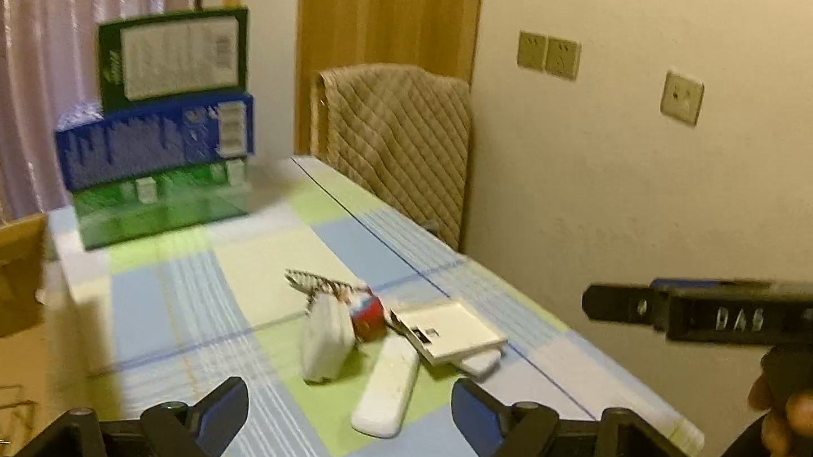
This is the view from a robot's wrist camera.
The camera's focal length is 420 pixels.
Q: which direction does the flat white square box near (449,329) need to be dragged to reach the white block near (324,342), right or left?
A: Left
Q: Suppose the fingers open to 7 centimetres. Is the long white bar too wide to slip between them?
A: No
Q: Looking through the camera, how would the flat white square box near (449,329) have to move, left/right, up/down and forward/back, to end up at the quilted cover near (394,138)?
A: Left 0.2 centimetres; up 36.2 centimetres; forward 47.4 centimetres
